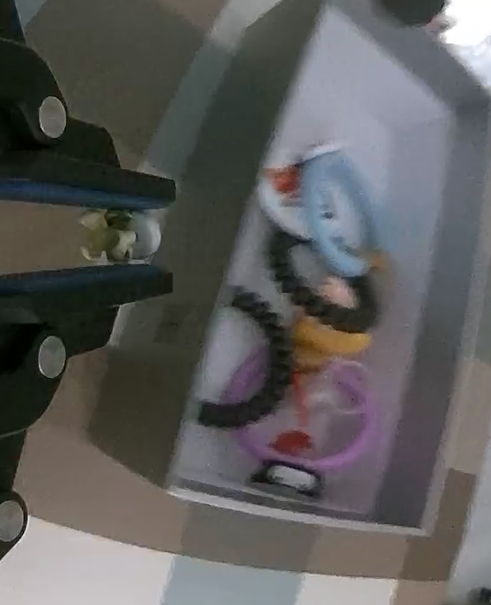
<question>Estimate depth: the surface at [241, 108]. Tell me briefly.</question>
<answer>Roughly 16.7 centimeters from the viewpoint.</answer>
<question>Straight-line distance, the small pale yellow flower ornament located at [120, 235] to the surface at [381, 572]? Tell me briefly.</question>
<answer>20.8 centimeters</answer>
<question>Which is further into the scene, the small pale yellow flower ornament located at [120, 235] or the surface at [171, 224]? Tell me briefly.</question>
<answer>That would be the surface at [171, 224].</answer>
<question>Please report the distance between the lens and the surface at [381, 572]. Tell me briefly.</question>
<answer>About 23.1 centimeters.</answer>
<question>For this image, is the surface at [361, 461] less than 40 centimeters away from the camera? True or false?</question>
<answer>true</answer>
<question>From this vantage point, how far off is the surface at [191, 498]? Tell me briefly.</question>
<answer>I'd say 11.8 centimeters.</answer>
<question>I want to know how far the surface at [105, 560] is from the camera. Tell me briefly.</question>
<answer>I'd say 16.6 centimeters.</answer>
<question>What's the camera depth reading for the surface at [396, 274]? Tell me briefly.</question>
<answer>21.7 centimeters, roughly.</answer>
